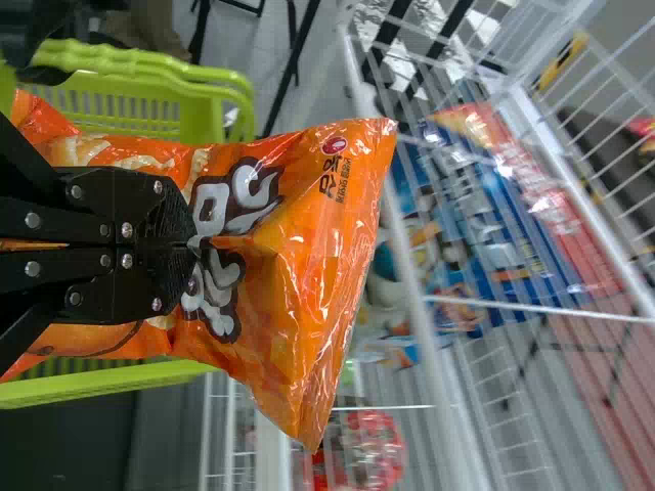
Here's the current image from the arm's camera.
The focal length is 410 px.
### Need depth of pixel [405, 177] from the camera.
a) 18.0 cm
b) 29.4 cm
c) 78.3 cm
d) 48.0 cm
d

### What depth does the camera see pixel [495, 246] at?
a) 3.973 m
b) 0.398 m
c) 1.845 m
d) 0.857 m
b

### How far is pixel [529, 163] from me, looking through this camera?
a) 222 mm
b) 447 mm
b

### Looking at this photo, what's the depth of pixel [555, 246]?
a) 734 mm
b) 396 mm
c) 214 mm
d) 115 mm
b

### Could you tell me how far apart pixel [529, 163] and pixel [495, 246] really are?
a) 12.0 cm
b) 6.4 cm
a

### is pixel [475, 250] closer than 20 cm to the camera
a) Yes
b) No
b

